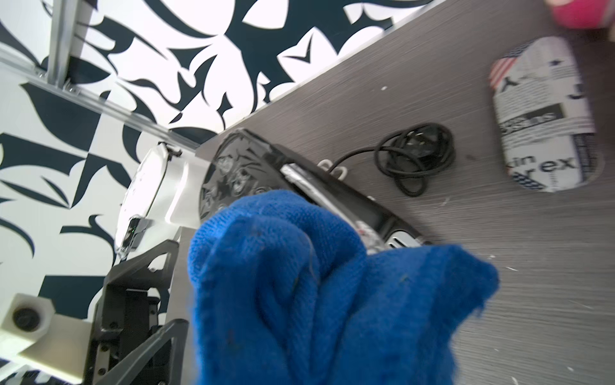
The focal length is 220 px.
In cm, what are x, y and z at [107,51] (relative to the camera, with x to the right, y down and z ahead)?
(-44.9, -31.7, 51.3)

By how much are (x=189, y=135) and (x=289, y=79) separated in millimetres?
482

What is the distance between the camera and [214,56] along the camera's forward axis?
0.511 metres

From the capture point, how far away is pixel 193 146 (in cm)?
86.5

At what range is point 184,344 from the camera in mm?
74

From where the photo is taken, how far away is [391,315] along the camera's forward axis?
0.065m

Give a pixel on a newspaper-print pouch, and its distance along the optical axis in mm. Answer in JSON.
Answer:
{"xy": [546, 116], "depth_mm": 210}

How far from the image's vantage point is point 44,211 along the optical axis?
22.27 inches

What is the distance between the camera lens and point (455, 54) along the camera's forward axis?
31.5 cm

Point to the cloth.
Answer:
(316, 293)

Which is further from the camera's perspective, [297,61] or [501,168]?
[297,61]

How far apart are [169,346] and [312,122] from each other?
0.456m

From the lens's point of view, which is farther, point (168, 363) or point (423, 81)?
point (423, 81)

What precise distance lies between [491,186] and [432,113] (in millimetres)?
124

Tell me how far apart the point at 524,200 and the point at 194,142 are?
36.83 inches

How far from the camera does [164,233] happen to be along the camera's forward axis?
394 mm

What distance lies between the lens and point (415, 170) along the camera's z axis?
30.1 centimetres

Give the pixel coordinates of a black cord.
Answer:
[416, 156]

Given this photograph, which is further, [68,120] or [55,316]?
[68,120]

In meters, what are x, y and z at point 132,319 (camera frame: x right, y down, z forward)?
(-0.176, 0.126, 0.232)
